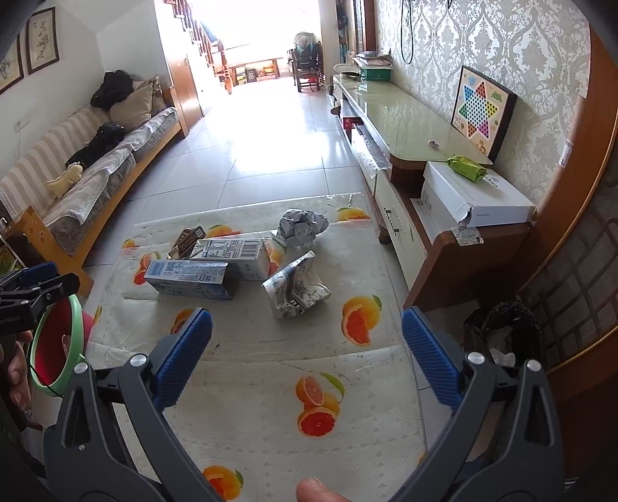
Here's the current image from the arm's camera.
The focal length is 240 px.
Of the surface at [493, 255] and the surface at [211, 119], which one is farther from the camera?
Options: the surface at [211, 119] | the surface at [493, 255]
the surface at [211, 119]
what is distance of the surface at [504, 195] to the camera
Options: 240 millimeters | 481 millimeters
481 millimeters
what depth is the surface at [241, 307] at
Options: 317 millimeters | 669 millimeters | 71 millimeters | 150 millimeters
317 millimeters
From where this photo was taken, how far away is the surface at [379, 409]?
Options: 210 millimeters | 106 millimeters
210 millimeters
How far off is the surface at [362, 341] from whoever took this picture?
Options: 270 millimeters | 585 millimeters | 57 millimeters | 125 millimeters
270 millimeters
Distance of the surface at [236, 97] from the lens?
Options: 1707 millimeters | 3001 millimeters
3001 millimeters
